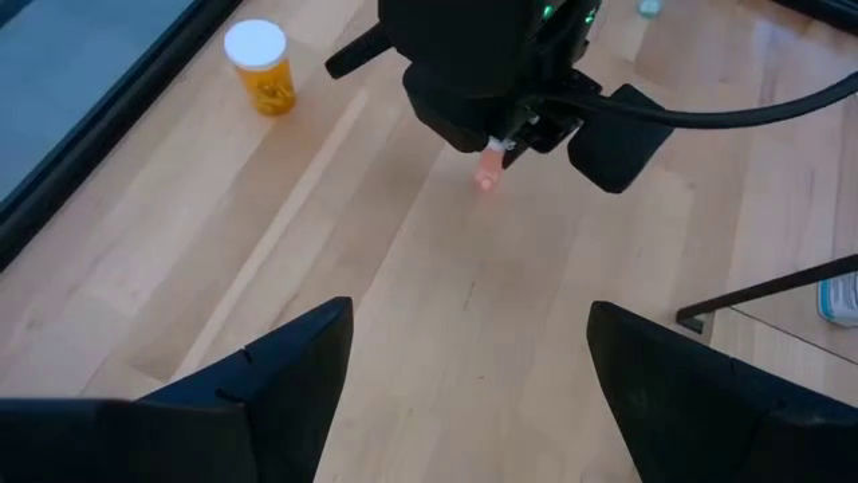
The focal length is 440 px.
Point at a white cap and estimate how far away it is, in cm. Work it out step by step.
Pixel: (255, 42)
Endpoints: (224, 45), (286, 45)
Size in pixels = 286 - 224 = 62 px
Physical size ≈ 4.5 cm
Distance = focal length · physical size / size in pixels = 440 · 4.5 / 62 = 31.9 cm
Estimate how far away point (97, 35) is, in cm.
143.7
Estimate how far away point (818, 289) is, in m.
0.392
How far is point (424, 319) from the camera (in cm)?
33.9
